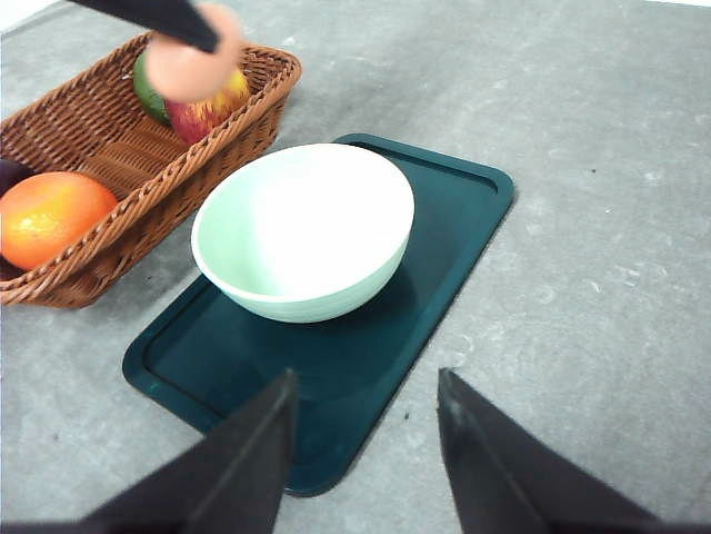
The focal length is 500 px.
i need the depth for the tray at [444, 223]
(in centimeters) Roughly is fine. 36 centimeters.
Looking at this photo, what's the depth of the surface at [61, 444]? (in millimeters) 294 millimeters.
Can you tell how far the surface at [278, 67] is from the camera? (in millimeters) 432 millimeters.
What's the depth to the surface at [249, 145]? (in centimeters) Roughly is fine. 42 centimeters.
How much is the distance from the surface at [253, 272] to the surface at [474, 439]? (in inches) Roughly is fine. 10 inches.
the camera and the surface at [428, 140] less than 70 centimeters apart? Yes.
